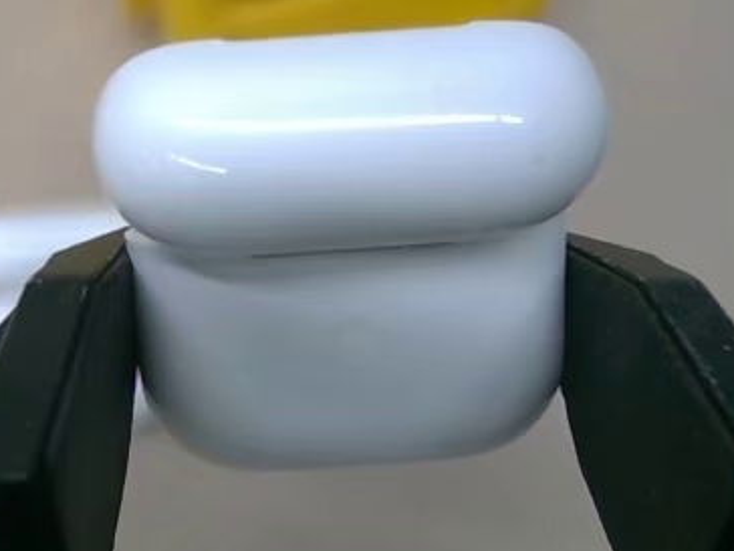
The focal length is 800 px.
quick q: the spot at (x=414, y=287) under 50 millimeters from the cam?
No.
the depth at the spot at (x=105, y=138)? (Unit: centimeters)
Roughly 7.5 centimeters.
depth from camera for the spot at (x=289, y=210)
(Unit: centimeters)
Maybe 7.4 centimeters.
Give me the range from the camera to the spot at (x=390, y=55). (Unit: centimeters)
Around 7.8 centimeters.
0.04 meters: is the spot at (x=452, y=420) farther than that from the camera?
Yes.
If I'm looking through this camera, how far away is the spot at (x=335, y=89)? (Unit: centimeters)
About 7.5 centimeters.
